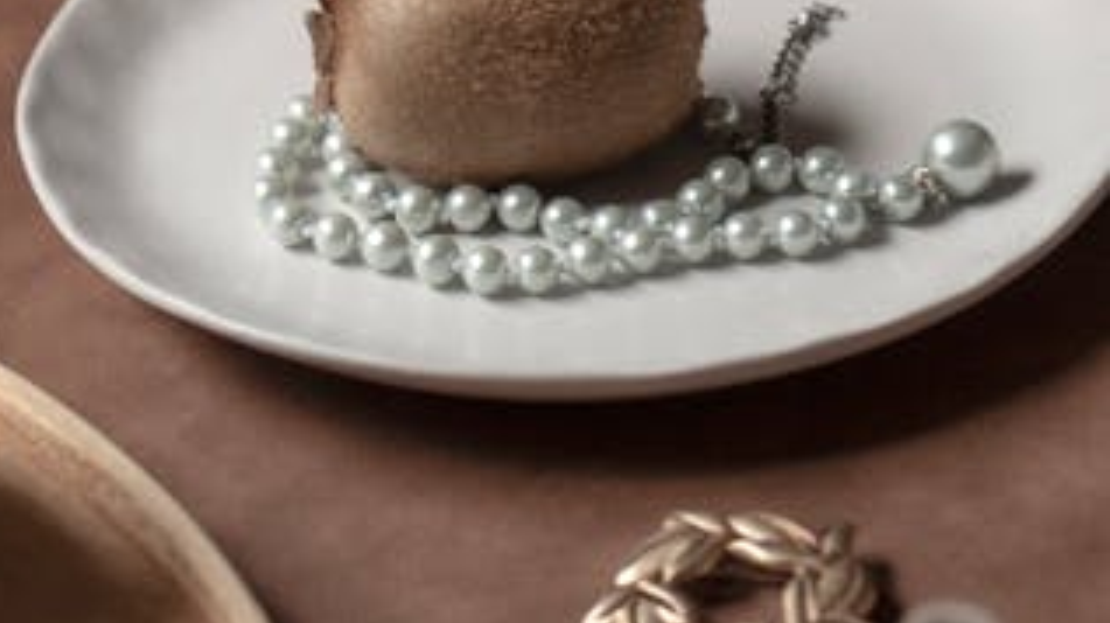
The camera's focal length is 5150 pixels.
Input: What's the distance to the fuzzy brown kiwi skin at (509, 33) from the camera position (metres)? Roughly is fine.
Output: The fuzzy brown kiwi skin at (509, 33) sits about 0.86 m away.
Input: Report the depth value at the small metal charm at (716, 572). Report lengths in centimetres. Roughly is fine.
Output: Somewhere near 80 cm.
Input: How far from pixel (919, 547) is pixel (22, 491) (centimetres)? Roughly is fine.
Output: Around 14 cm, point to point.
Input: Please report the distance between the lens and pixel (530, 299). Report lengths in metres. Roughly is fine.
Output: It's 0.85 m away.
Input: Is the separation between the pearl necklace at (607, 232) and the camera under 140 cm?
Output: Yes.
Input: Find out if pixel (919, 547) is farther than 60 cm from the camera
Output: Yes.
